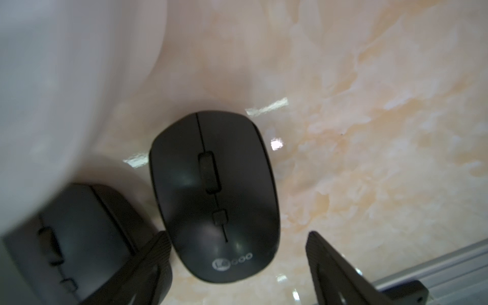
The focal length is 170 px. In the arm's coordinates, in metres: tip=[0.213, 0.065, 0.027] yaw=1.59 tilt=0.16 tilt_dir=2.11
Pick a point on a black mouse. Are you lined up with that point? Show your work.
Black mouse: pixel (213, 196)
Spot straight below the gripper: (240, 245)
Error right in the picture ~ -0.013 m
Error up in the picture ~ 0.035 m
Picture right, in the arm's axes = (cos(yaw), sin(yaw)) = (cos(1.59), sin(1.59)) = (-0.019, 1.000)
Picture up, in the arm's axes = (-sin(yaw), cos(yaw)) = (-1.000, -0.019)
Move = error right * picture right + error up * picture up = -0.013 * (-0.019, 1.000) + 0.035 * (-1.000, -0.019) = (-0.035, -0.014) m
New position = tip + move = (0.213, 0.065) + (-0.035, -0.014) = (0.178, 0.051) m
Length of the move = sqrt((-0.035)**2 + (-0.014)**2) = 0.038 m
Lined up (within 0.02 m)? 0.038 >= 0.02, so no
